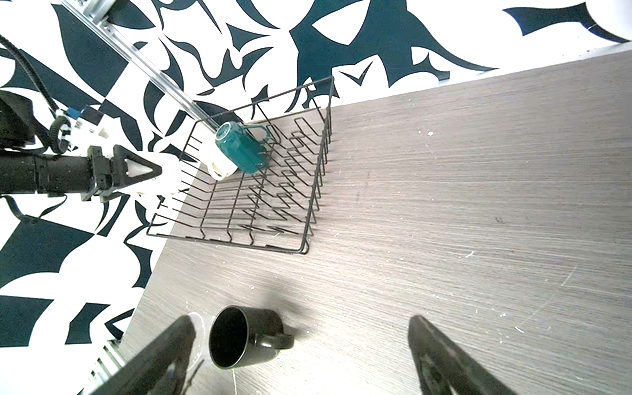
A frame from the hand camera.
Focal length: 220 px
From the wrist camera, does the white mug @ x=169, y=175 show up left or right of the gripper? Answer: left
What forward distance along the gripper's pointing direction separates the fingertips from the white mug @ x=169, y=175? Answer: about 343 mm
